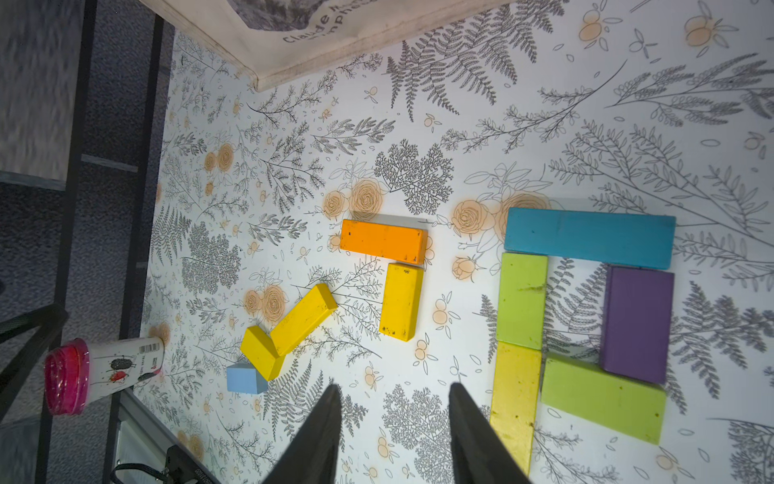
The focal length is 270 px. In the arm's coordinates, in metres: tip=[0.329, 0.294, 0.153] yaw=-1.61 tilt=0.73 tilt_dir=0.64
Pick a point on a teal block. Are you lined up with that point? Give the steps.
Teal block: pixel (588, 243)
Spot straight below the gripper: (477, 326)
Offset right in the image ≈ 0.074 m
Offset up in the image ≈ 0.058 m
Image right, in the arm's axes = (cos(yaw), sin(yaw)) = (cos(-1.61), sin(-1.61)) = (-0.039, -0.999)
Image up, in the arm's axes = (-sin(yaw), cos(yaw)) = (0.999, -0.039)
Move = offset right × image right + offset up × image up = 0.074 × (-0.039, -0.999) + 0.058 × (0.999, -0.039) = (0.055, -0.076) m
Goal = tip + move = (0.329, 0.294) + (0.055, -0.076) = (0.384, 0.218) m
Length of the move = √(0.055² + (-0.076)²) = 0.094 m
Lined up (within 0.02 m)? 0.094 ≥ 0.02, so no
